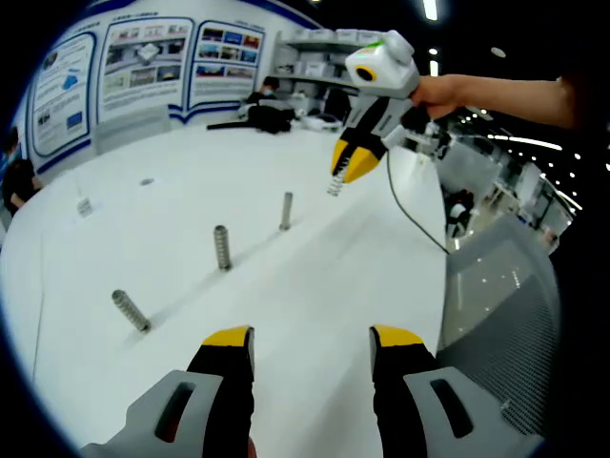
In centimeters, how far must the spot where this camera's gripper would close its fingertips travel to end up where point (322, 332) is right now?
7.9

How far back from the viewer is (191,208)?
11.74 inches

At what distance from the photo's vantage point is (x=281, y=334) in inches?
6.89

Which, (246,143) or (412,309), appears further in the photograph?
(246,143)

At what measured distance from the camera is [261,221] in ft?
1.000

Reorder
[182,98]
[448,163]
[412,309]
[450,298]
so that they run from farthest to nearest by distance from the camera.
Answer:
[182,98] > [448,163] > [450,298] > [412,309]

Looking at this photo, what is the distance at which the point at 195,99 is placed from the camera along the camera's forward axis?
5.161 feet

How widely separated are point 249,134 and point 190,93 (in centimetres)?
160.4

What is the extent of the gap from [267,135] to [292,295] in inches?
29.64

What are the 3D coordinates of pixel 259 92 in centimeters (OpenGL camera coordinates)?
(-62.0, 178.8, -205.2)

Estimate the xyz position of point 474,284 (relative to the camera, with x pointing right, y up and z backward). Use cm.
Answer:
(26.9, -8.3, -24.0)

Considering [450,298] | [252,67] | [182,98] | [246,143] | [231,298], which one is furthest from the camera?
[252,67]

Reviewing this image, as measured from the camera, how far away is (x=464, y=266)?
0.914 ft

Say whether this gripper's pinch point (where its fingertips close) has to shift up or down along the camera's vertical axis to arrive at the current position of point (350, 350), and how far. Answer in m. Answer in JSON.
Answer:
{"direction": "down", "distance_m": 0.056}

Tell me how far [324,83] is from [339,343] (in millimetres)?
2908

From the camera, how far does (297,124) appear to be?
1.179m

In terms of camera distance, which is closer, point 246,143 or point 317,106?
point 246,143

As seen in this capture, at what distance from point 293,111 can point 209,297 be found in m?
1.016

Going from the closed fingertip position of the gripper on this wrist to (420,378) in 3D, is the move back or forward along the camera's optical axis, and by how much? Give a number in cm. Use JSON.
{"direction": "back", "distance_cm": 6.5}

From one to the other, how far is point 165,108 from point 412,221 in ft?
3.714

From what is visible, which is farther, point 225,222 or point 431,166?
point 431,166

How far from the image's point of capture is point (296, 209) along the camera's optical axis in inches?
13.85

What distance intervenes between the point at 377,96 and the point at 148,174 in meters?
0.516

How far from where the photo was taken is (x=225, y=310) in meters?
0.181

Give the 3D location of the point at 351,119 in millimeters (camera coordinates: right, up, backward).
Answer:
(56, 151, -234)

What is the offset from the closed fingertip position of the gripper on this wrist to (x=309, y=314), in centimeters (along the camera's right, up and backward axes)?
(-0.3, -2.5, -8.2)

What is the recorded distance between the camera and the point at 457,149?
0.998 meters
